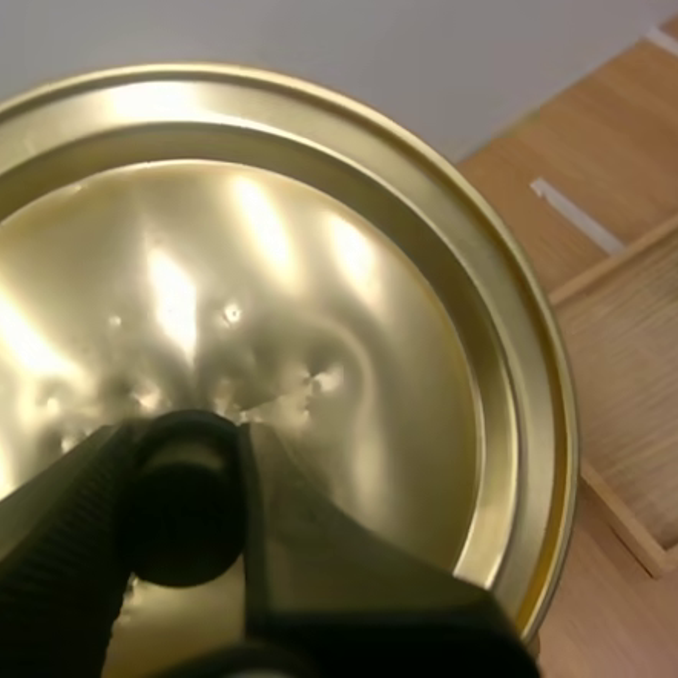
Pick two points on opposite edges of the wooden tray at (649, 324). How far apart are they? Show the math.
Actual span ≈ 20.4 cm
Opposite edges: (643, 236), (643, 565)
Apparent span = 565 - 236 = 329 px
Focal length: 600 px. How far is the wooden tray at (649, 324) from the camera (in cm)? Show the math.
Depth = focal length · actual span / apparent span = 600 · 20.4 / 329 = 37.2 cm
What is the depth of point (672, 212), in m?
0.41
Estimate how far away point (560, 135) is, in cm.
47.3
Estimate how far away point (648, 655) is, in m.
0.31
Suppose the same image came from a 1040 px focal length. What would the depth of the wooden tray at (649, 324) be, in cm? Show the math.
Depth = focal length · actual span / apparent span = 1040 · 20.4 / 329 = 64.5 cm
